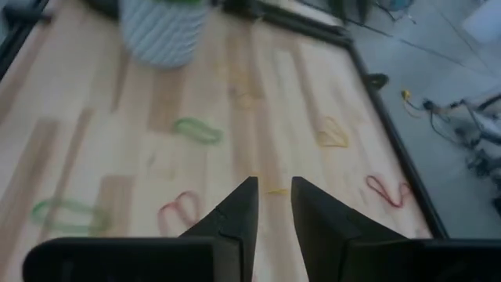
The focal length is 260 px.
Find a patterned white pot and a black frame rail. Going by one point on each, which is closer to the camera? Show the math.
Patterned white pot: at (160, 23), depth ~ 37.9 cm
Black frame rail: at (338, 37), depth ~ 77.8 cm
Comparison: 37.9 < 77.8
Closer to the camera: patterned white pot
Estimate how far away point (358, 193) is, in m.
0.478
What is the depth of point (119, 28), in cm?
46.5
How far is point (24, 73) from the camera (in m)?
0.351
